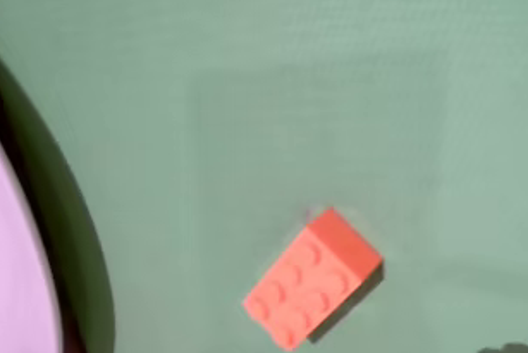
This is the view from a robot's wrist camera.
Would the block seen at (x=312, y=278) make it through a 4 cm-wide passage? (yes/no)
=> Yes
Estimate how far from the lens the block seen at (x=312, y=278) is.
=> About 13.7 cm
